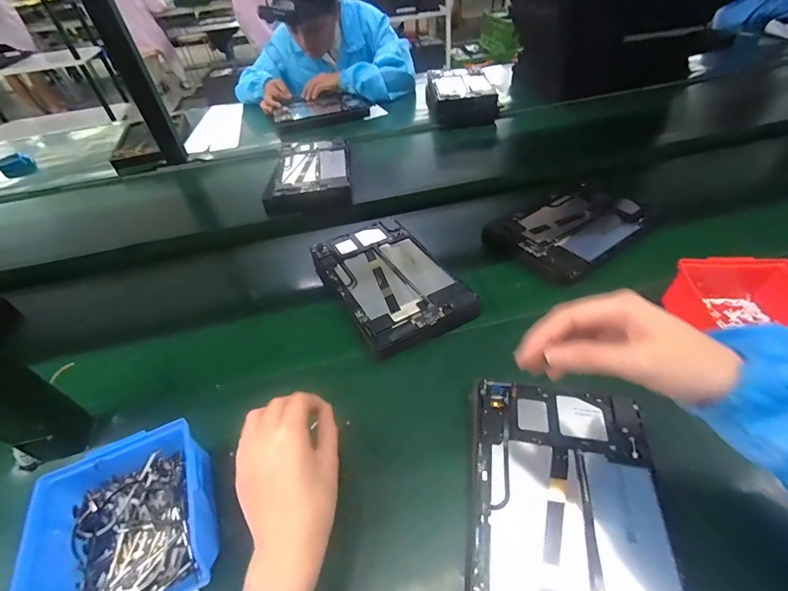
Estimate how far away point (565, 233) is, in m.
0.568
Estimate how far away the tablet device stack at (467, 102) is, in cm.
98.4
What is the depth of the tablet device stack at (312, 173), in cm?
80.1
